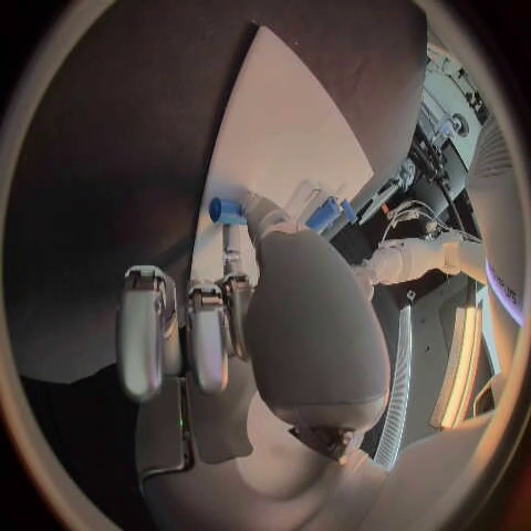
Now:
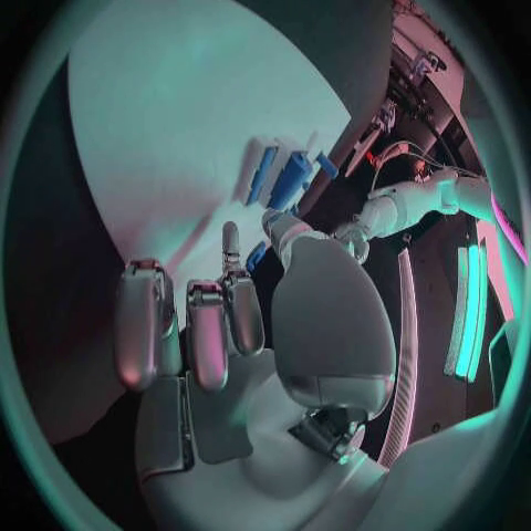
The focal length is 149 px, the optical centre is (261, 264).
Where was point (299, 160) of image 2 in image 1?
[332, 204]
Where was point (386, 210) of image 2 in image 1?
[393, 260]
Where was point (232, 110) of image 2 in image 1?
[301, 157]
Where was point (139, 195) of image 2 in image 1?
[231, 190]
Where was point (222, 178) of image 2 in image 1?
[278, 201]
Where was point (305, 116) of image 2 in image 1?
[341, 170]
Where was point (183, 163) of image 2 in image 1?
[263, 181]
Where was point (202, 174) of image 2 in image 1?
[269, 193]
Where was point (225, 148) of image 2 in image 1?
[287, 181]
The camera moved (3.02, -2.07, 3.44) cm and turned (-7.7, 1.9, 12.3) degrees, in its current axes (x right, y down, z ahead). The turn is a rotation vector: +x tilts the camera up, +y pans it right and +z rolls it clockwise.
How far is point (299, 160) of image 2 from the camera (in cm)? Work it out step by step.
Match in image 1: (332, 204)
Lens distortion: too large to triangulate
Depth by eye ≈ 12.9 cm
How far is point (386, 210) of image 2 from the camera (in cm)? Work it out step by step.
Match in image 1: (393, 260)
Lens distortion: too large to triangulate
Depth by eye ≈ 32.3 cm
